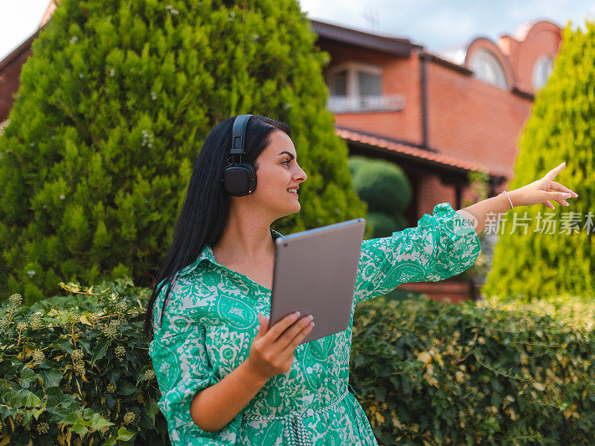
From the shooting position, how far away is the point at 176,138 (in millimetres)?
3072

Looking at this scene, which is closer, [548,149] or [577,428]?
[577,428]

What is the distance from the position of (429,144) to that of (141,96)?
11288mm

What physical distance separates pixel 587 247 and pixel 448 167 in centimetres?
689

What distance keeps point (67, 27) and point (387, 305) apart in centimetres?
255

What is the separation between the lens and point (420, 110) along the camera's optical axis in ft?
43.9

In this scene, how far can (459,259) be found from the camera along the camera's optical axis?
73.1 inches

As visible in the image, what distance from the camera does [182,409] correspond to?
147 centimetres

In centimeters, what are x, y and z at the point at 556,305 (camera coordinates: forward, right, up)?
(451, 215, -69)

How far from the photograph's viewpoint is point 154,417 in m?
1.97

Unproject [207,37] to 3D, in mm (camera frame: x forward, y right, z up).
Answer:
(3272, -538, 1106)

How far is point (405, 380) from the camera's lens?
2832 millimetres

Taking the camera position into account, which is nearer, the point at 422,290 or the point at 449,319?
the point at 449,319

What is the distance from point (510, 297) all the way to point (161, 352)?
4.79 metres

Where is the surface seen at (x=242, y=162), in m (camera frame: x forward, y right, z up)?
(1.69, -0.17, 0.18)

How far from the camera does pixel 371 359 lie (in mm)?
2816

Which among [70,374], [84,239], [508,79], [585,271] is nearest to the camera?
[70,374]

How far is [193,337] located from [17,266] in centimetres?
185

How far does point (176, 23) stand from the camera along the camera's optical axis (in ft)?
10.8

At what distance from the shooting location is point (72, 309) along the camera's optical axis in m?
2.24

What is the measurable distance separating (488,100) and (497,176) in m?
2.77

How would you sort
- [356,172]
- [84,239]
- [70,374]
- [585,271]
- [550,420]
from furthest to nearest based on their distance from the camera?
[356,172] > [585,271] > [550,420] > [84,239] > [70,374]

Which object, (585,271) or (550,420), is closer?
(550,420)
